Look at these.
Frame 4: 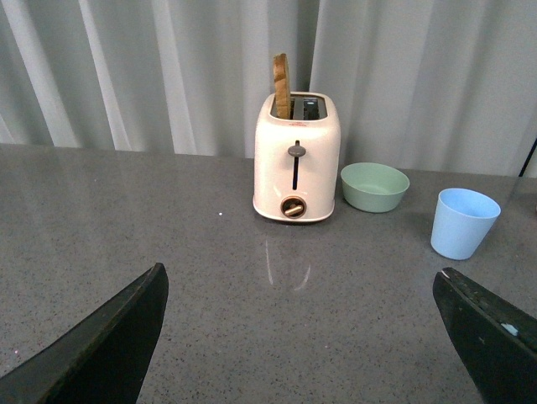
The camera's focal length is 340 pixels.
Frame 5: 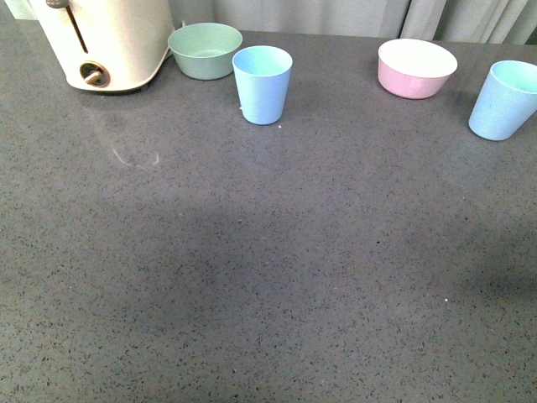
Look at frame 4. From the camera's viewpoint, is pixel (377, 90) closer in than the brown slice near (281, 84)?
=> no
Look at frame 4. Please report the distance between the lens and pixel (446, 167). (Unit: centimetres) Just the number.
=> 74.5
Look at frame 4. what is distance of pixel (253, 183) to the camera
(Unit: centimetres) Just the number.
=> 67.4
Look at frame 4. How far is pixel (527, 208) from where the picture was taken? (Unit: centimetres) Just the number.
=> 61.2
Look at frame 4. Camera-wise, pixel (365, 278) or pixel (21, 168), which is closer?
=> pixel (365, 278)
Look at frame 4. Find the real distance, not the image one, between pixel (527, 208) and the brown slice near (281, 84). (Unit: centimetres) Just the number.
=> 50.7
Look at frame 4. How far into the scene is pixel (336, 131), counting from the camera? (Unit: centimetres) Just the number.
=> 47.7
